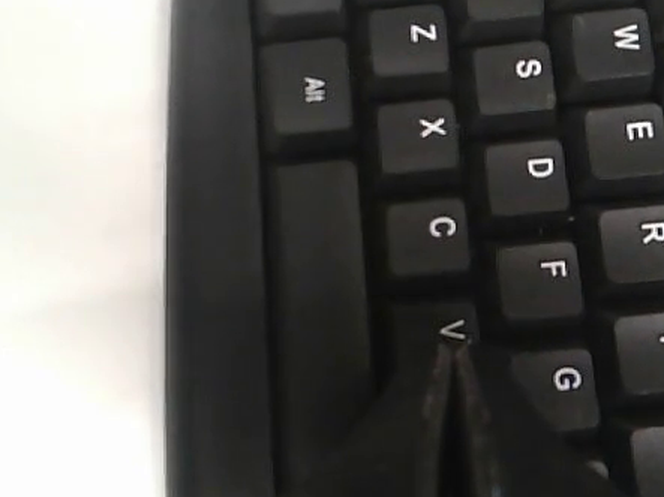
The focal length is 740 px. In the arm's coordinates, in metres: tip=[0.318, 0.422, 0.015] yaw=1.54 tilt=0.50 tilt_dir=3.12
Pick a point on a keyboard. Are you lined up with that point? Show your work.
Keyboard: at (601, 139)
Where the gripper would land: (451, 432)
Gap right in the image ≈ 0.026 m
Gap up in the image ≈ 0.052 m
Image right, in the arm's axes = (cos(yaw), sin(yaw)) = (cos(1.54), sin(1.54)) = (0.031, 1.000)
Image up, in the arm's axes = (-sin(yaw), cos(yaw)) = (-1.000, 0.031)
Move = gap right × image right + gap up × image up = 0.026 × (0.031, 1.000) + 0.052 × (-1.000, 0.031) = (-0.051, 0.028) m
Goal = tip + move = (0.318, 0.422) + (-0.051, 0.028) = (0.267, 0.450) m
Length of the move = √((-0.051)² + 0.028²) = 0.058 m
Lined up (within 0.02 m)? 0.058 ≥ 0.02, so no
